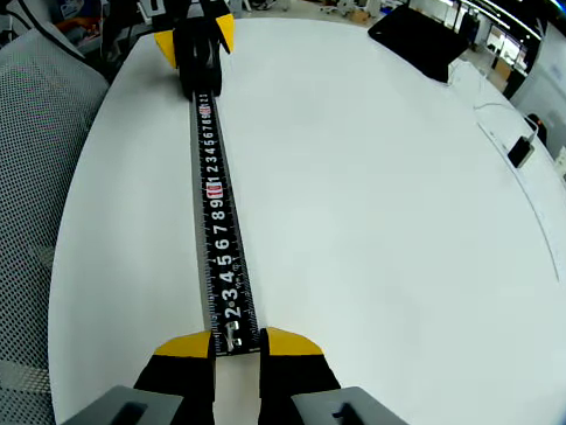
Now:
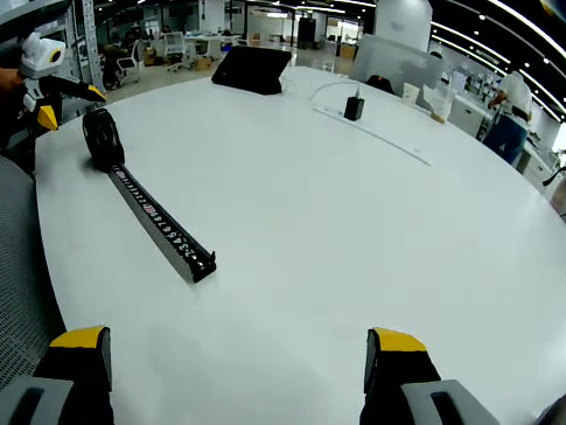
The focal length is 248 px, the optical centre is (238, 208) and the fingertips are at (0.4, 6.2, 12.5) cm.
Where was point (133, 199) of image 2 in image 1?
[198, 146]
